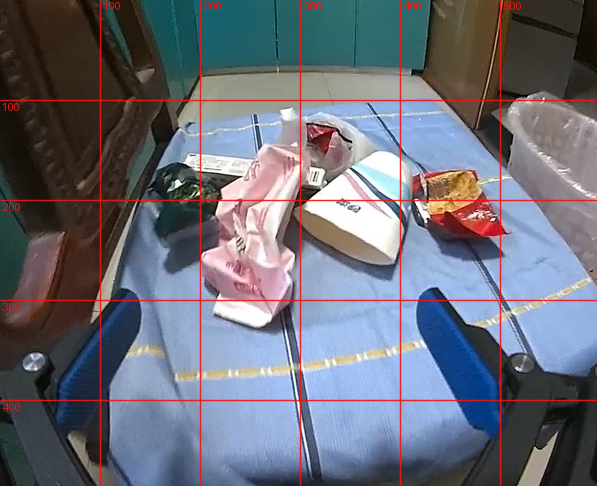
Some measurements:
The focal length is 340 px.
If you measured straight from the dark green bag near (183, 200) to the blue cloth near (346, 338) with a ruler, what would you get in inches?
6.3 inches
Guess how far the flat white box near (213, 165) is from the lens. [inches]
11.9 inches
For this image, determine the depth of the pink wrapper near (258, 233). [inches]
8.6 inches
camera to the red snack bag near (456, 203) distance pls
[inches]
10.8 inches
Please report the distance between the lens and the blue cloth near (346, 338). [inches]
8.8 inches
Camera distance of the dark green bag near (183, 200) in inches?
10.0 inches
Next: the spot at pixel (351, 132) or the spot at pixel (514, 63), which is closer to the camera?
the spot at pixel (351, 132)
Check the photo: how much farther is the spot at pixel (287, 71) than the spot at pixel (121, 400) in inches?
59.7 inches
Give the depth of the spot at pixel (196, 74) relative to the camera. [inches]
61.0 inches
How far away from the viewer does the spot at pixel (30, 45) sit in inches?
4.8 inches
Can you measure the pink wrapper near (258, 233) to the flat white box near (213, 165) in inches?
4.6 inches
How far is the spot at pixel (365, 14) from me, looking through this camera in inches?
56.6 inches
